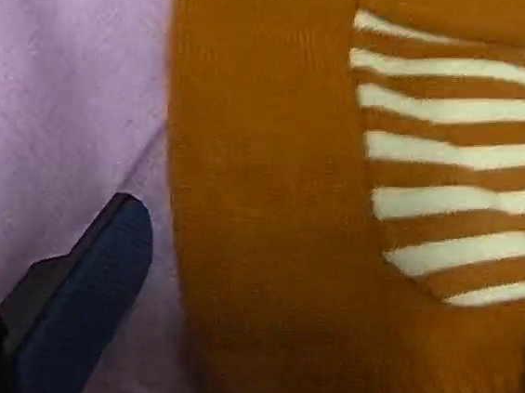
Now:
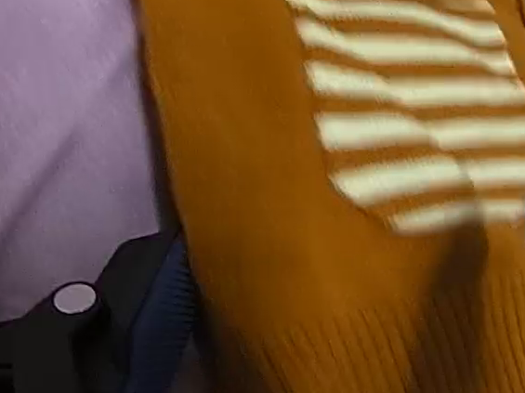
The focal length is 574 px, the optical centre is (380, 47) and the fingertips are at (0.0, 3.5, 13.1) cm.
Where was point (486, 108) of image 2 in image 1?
out of view
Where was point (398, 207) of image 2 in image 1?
[456, 280]
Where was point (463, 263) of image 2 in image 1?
out of view
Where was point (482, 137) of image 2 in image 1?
out of view
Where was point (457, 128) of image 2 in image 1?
out of view
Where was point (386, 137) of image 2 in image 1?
[448, 206]
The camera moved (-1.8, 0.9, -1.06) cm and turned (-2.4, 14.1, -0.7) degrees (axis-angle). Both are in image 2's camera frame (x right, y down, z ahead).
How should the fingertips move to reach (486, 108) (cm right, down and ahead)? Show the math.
Same point in image 1: out of view, so can't triangulate
Depth by eye ≈ 16.9 cm
Right of the camera = (x - centre x) · depth / focal length = (486 - 380) · 16.9 / 574 = 3.1 cm
Down from the camera = (y - centre y) · depth / focal length = (108 - 47) · 16.9 / 574 = 1.8 cm
Offset = (right, down, depth) - fingertips = (3.1, 1.8, 16.9) - (0.0, 3.5, 13.1) = (3.1, -1.7, 3.8) cm
Would the fingertips close on that exact spot? no
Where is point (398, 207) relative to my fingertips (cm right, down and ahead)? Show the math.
Same point in image 1: (456, 280)
Lens distortion: noticeable, but triangulation still works here
Corrected for the turn = (456, 280) rotated by (2.4, -14.1, 0.7) degrees = (311, 252)
Disparity in x = 311 - 398 = -87 px
Pixels from centre = 311 - 380 = -69 px
Depth = (focal length · move right - pixels from centre · move ahead) / disparity = (574 · (-1.8) - (-69) · (-1.06)) / (-87) = (-1033.2 - 73.14) / (-87) = -1106.34 / (-87) = 12.7 cm
Right of the camera = (x - centre x) · depth / focal length = (398 - 380) · 12.7 / 574 = 0.4 cm
Down from the camera = (y - centre y) · depth / focal length = (207 - 47) · 12.7 / 574 = 3.5 cm
Offset = (right, down, depth) - fingertips = (0.4, 3.5, 12.7) - (0.0, 3.5, 13.1) = (0.4, 0.0, -0.4) cm
Would the fingertips close on that exact spot? yes
